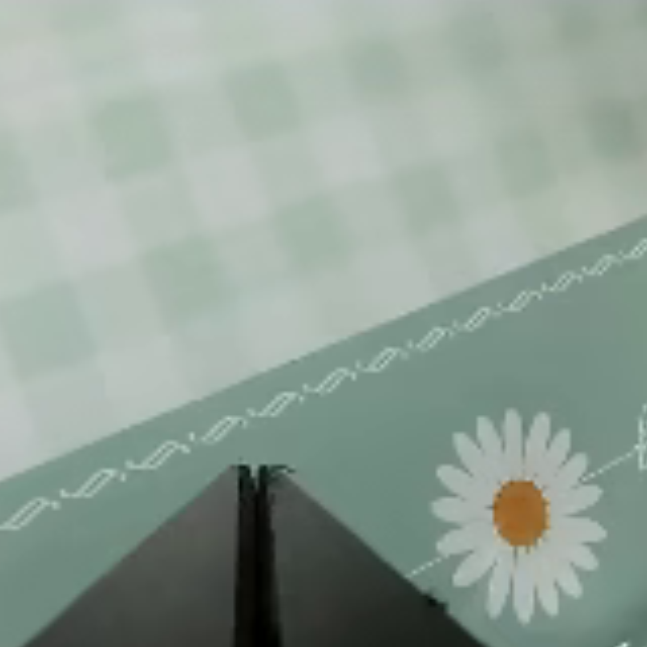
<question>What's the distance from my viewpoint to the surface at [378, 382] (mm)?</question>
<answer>Seen from the camera, the surface at [378, 382] lies at a depth of 535 millimeters.</answer>
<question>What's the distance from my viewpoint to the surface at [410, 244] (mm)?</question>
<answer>Seen from the camera, the surface at [410, 244] lies at a depth of 556 millimeters.</answer>
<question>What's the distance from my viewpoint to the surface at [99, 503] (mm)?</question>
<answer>Seen from the camera, the surface at [99, 503] lies at a depth of 456 millimeters.</answer>
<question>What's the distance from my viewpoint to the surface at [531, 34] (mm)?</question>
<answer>Seen from the camera, the surface at [531, 34] lies at a depth of 618 millimeters.</answer>
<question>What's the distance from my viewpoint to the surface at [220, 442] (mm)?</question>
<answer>Seen from the camera, the surface at [220, 442] lies at a depth of 489 millimeters.</answer>
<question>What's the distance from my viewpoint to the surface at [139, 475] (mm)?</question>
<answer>Seen from the camera, the surface at [139, 475] lies at a depth of 467 millimeters.</answer>
